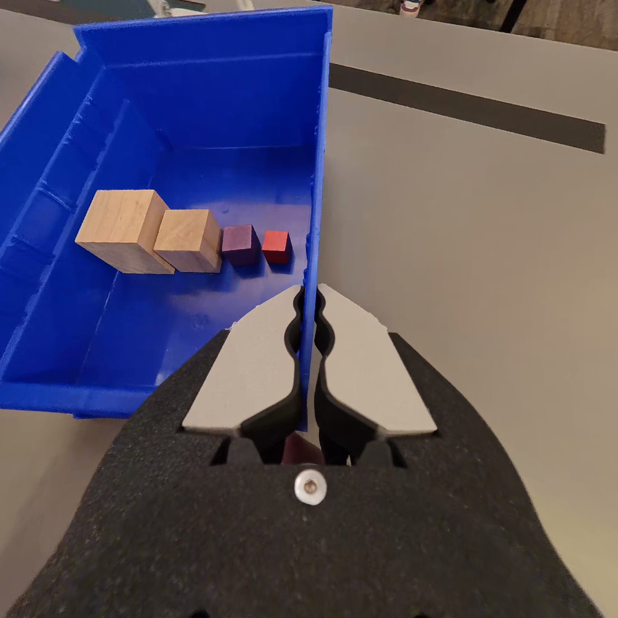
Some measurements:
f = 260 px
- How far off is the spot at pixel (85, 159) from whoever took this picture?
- Roughly 0.215 m.
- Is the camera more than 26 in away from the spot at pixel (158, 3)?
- no
